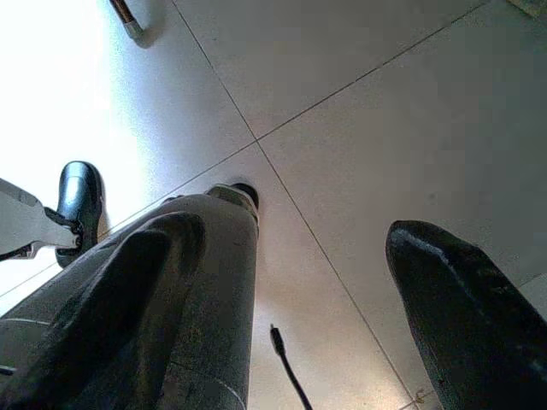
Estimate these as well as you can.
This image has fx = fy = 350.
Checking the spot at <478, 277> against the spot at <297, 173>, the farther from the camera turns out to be the spot at <297, 173>.
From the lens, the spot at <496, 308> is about 6.0 cm away.
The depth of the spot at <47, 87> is 60.6 cm.
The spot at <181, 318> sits 9.2 cm from the camera.
